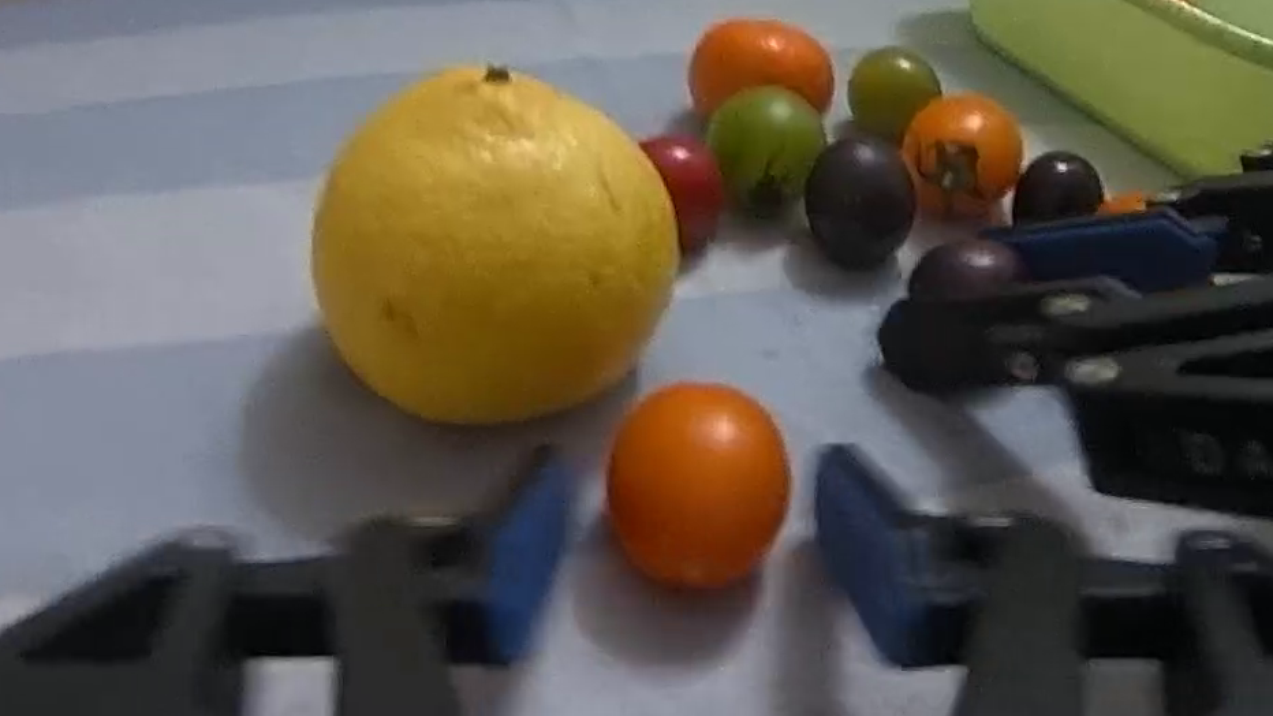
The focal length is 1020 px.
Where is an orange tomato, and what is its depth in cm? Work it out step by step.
Position in the image: (698, 485)
Edge pixels: (699, 383), (699, 592)
Size in pixels = 592 - 383 = 209 px
True size: about 3.1 cm
Distance = focal length * true size / size in pixels = 1020 * 3.1 / 209 = 15.1 cm
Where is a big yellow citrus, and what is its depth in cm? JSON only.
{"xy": [493, 246], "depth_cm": 15.6}
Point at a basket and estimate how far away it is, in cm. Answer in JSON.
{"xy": [1217, 89], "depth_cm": 25.3}
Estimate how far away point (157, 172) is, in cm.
23.8
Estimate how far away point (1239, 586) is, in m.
0.085
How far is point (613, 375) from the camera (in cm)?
17.4
